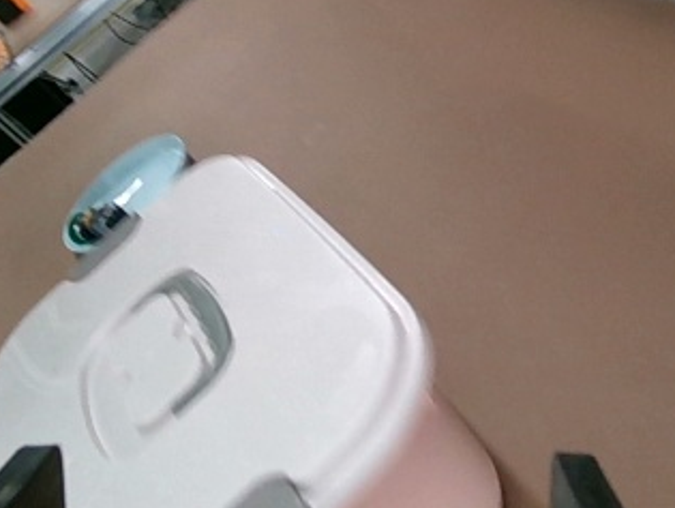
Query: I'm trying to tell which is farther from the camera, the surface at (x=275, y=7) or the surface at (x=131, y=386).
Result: the surface at (x=275, y=7)
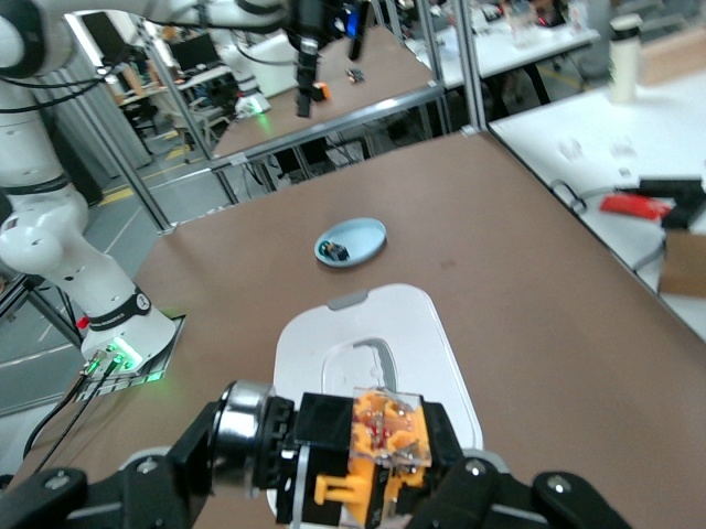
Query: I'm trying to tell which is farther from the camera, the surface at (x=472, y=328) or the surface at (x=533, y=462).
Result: the surface at (x=472, y=328)
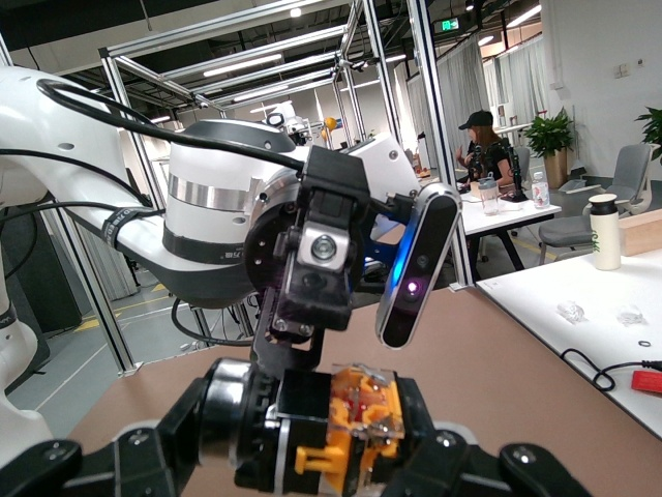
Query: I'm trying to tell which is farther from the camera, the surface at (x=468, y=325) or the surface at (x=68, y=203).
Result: the surface at (x=468, y=325)
